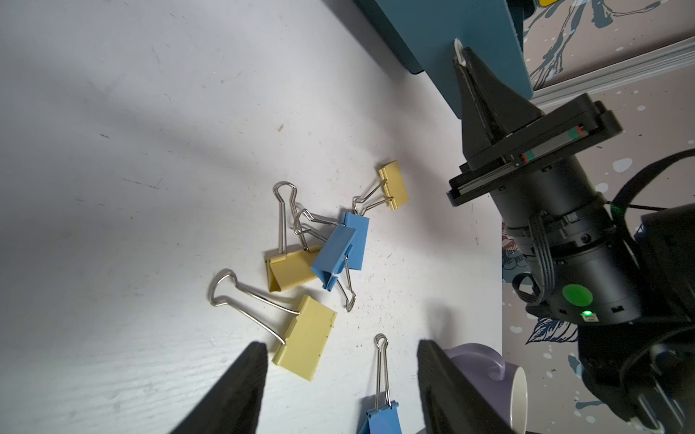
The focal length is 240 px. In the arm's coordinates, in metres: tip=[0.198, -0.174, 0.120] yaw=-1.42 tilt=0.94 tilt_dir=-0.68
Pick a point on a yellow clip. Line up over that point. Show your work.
Yellow clip: pixel (389, 172)
Going straight down, the gripper lands at: (234, 301)
Error right in the picture ≈ 0.169 m
Error up in the picture ≈ 0.114 m
Picture right, in the arm's axes = (cos(yaw), sin(yaw)) = (cos(-1.42), sin(-1.42)) = (0.150, -0.989)
Picture up, in the arm's axes = (-sin(yaw), cos(yaw)) = (0.989, 0.150)
Move = error right × picture right + error up × picture up = 0.169 × (0.150, -0.989) + 0.114 × (0.989, 0.150) = (0.138, -0.150) m
Target = tip + move = (0.198, -0.174) + (0.138, -0.150) = (0.336, -0.324) m
Length of the move = √(0.138² + (-0.150)²) = 0.204 m
Lined up already (within 0.02 m)? 0.204 ≥ 0.02, so no
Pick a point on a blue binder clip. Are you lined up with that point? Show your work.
Blue binder clip: pixel (384, 418)
Going straight down, the gripper lands at: (234, 301)
Error right in the picture ≈ 0.156 m
Error up in the picture ≈ -0.135 m
Picture right, in the arm's axes = (cos(yaw), sin(yaw)) = (cos(-1.42), sin(-1.42)) = (0.150, -0.989)
Picture up, in the arm's axes = (-sin(yaw), cos(yaw)) = (0.989, 0.150)
Move = error right × picture right + error up × picture up = 0.156 × (0.150, -0.989) + (-0.135) × (0.989, 0.150) = (-0.110, -0.175) m
Target = tip + move = (0.198, -0.174) + (-0.110, -0.175) = (0.088, -0.349) m
Length of the move = √((-0.110)² + (-0.175)²) = 0.207 m
Lined up (within 0.02 m)? 0.207 ≥ 0.02, so no
